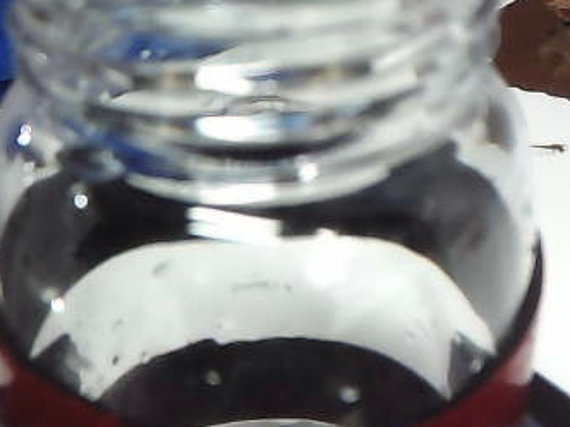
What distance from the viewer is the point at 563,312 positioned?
8.13 inches

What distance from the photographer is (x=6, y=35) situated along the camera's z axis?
1.131 ft

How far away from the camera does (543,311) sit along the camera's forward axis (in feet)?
0.682

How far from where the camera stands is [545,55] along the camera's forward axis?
31.4 centimetres

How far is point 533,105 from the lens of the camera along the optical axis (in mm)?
285

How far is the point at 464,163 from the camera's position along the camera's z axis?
261 millimetres

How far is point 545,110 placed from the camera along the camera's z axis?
0.281 metres
